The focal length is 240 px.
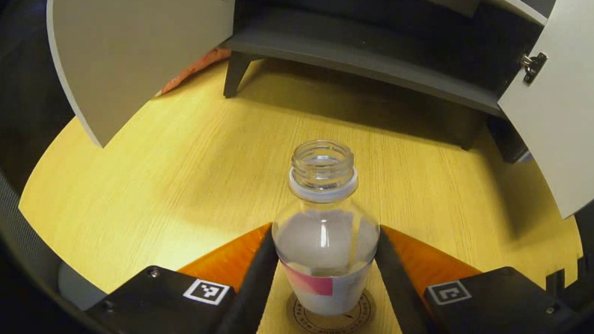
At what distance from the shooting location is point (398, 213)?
0.928 ft

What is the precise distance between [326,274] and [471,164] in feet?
1.211

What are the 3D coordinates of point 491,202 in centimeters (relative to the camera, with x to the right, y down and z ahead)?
(30.6, 8.2, 29.1)

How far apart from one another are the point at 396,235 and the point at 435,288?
6.0 centimetres

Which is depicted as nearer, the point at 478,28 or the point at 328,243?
the point at 328,243

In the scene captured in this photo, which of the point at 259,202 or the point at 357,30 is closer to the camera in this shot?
the point at 259,202

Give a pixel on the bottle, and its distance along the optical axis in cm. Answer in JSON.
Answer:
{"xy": [324, 232], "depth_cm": 11.5}

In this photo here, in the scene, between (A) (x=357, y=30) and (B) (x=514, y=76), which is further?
(A) (x=357, y=30)

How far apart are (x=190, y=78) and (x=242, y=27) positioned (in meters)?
0.187

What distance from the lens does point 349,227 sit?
0.383ft

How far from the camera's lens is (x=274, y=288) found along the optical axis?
222 millimetres

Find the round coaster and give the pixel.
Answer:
(333, 323)

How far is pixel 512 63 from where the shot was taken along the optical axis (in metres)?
0.216

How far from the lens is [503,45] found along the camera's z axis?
0.230 meters

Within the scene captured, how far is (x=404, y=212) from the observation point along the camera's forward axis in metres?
0.284

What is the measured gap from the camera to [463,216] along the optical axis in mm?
279

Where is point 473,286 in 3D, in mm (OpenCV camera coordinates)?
(64, 57, 63)

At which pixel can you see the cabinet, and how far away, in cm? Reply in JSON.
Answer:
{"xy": [375, 45], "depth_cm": 31.4}

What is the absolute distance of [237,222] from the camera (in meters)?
0.268

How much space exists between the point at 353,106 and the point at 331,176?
336 millimetres
